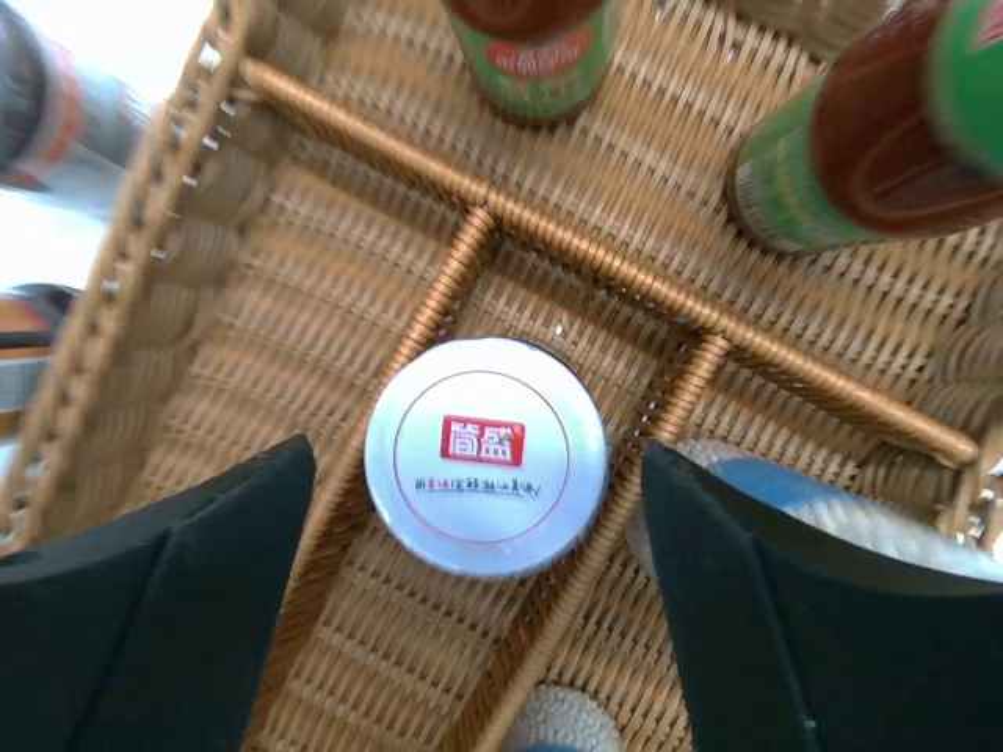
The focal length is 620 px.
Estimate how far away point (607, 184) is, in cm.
23.6
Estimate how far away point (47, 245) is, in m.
0.261
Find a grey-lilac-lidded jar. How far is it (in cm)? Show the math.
Location: (486, 455)
Edges: (365, 456), (607, 456)
Apparent size = 607 - 365 = 242 px
Actual size: about 6.0 cm
Distance = focal length * actual size / apparent size = 620 * 6.0 / 242 = 15.4 cm
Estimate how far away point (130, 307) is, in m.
0.206
